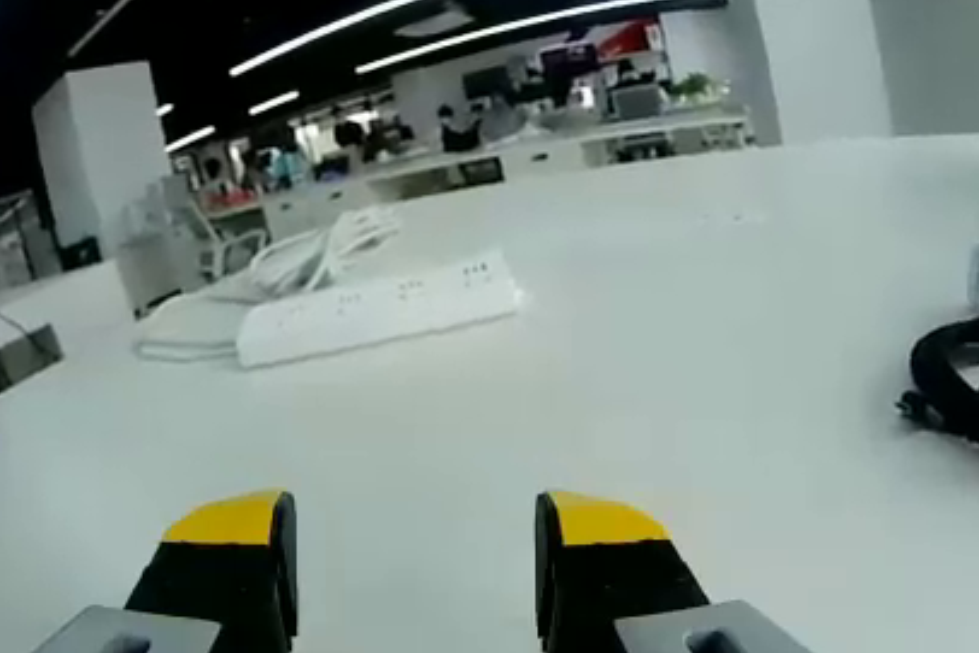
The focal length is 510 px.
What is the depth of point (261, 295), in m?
0.545
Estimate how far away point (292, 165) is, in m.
4.312
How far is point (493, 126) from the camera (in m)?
3.284
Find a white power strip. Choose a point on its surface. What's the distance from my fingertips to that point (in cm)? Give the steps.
Where the fingertips would meet: at (458, 488), depth ≈ 12.8 cm
White power strip: at (343, 316), depth ≈ 34.4 cm
Forward = object depth - fingertip depth = 34.4 - 12.8 = 21.6 cm
Right of the fingertips ≈ -6.0 cm
Down from the fingertips ≈ -3.0 cm
Total distance = √(forward² + right² + down²) = √(21.6² + (-6.0)² + (-3.0)²) = 22.6 cm
